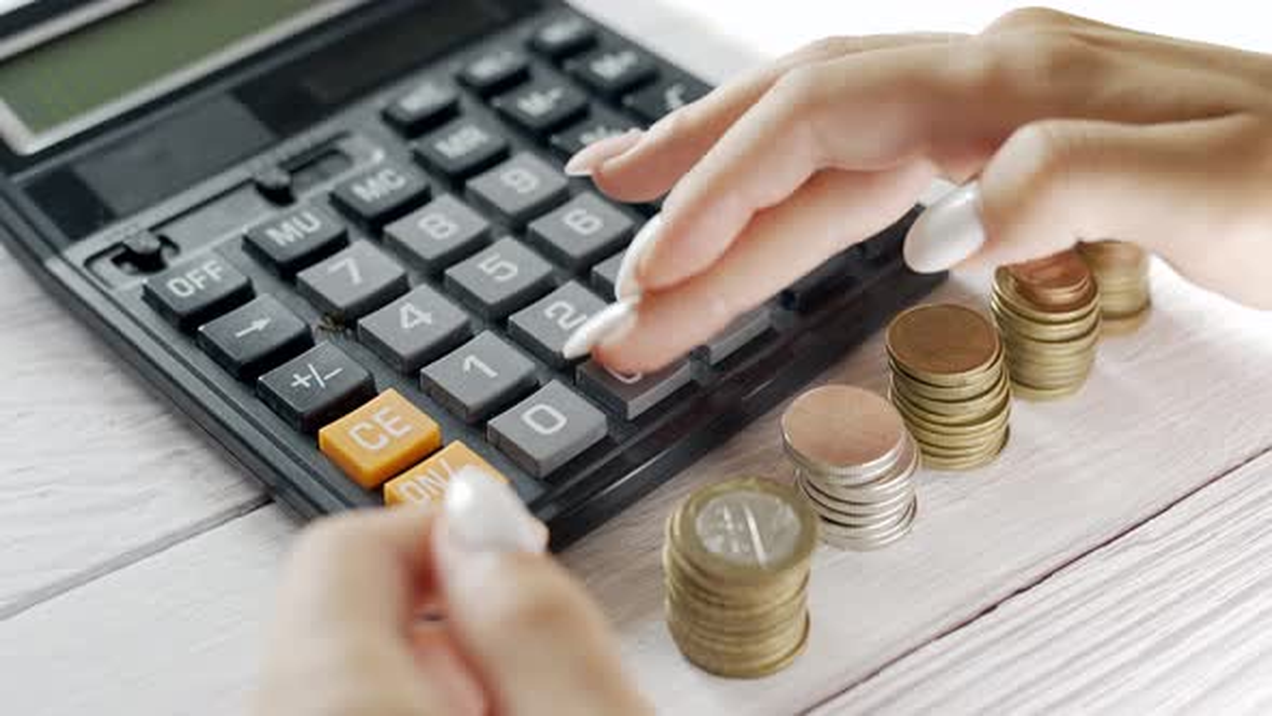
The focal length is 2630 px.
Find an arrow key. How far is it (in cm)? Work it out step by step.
Position in the image: (255, 337)
Opposite edges: (201, 346), (307, 328)
Size in the image = √((307 - 201)² + (346 - 328)²) = 108 px
Actual size ≈ 1.7 cm
Distance = focal length × actual size / size in the image = 2630 × 1.7 / 108 = 41.4 cm
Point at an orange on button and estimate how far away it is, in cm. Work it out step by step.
Position in the image: (434, 477)
Opposite edges: (384, 499), (479, 456)
Size in the image = √((479 - 384)² + (499 - 456)²) = 104 px
Actual size ≈ 1.5 cm
Distance = focal length × actual size / size in the image = 2630 × 1.5 / 104 = 37.9 cm
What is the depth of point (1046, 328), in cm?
40.4
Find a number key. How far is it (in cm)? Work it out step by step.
Position in the image: (548, 430)
Opposite edges: (490, 441), (604, 415)
Size in the image = √((604 - 490)² + (441 - 415)²) = 117 px
Actual size ≈ 1.7 cm
Distance = focal length × actual size / size in the image = 2630 × 1.7 / 117 = 38.2 cm
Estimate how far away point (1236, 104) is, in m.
0.373
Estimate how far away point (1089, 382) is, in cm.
41.5
